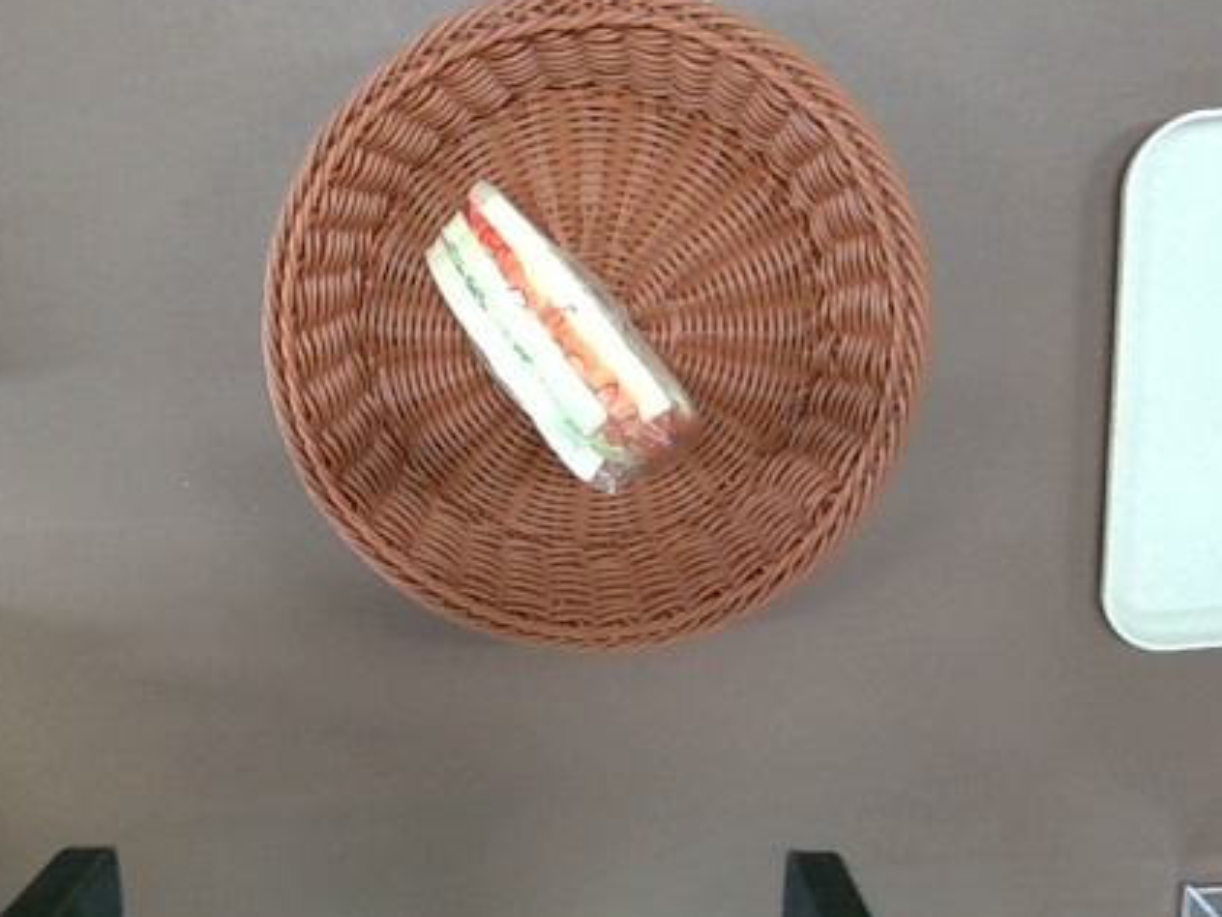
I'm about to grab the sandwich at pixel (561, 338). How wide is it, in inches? Approx. 2.2 in
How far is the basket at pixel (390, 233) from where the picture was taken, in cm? Approx. 52.9 cm
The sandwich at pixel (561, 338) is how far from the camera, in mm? Approx. 452 mm
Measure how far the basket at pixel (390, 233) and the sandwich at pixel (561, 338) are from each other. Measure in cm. Approx. 12.6 cm
